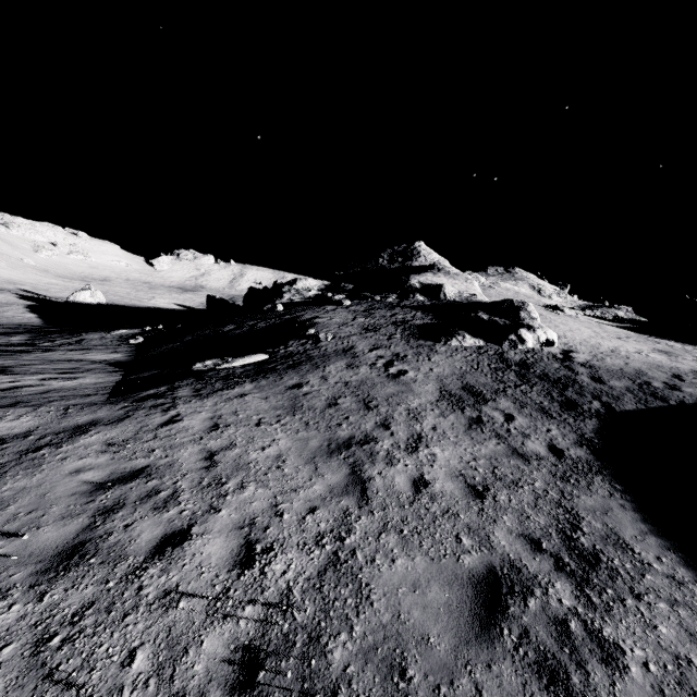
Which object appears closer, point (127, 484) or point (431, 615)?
point (431, 615)

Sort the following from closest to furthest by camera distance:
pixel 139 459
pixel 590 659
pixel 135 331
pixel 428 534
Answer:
1. pixel 590 659
2. pixel 428 534
3. pixel 139 459
4. pixel 135 331

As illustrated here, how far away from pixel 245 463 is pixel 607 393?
1287 cm

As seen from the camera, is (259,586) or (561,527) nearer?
(259,586)

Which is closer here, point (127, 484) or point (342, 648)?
point (342, 648)

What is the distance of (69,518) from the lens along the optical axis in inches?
193

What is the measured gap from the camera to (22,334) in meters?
22.9

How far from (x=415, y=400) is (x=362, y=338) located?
824 centimetres

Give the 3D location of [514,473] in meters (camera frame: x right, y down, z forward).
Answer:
(3.46, 2.59, 7.25)

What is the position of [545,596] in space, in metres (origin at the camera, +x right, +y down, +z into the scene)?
(2.41, 3.04, 4.27)

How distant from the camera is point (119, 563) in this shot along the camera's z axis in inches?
168

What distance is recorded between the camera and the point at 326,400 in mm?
10477

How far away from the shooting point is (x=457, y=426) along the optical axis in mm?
9266

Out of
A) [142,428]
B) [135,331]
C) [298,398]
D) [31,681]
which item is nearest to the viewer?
[31,681]

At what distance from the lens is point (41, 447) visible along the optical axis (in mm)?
6750

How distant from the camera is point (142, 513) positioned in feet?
16.9

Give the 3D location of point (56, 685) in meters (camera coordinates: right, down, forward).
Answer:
(-2.56, 2.95, 3.05)

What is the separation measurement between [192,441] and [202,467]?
44.8 inches

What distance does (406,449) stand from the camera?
7785 mm

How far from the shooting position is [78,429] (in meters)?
7.50

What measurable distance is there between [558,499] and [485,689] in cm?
413

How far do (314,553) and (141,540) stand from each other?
7.58ft

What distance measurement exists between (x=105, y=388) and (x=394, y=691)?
11.4m
